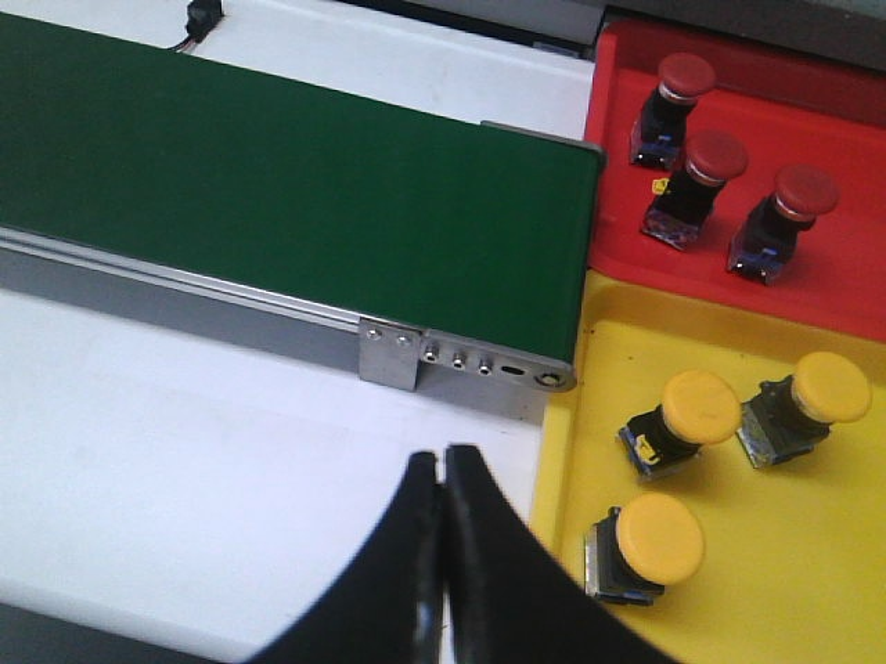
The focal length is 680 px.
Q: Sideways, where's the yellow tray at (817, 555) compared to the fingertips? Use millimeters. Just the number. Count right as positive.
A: 199
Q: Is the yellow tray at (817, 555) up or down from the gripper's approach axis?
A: down
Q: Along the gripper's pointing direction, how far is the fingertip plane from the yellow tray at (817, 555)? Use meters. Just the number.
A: 0.204
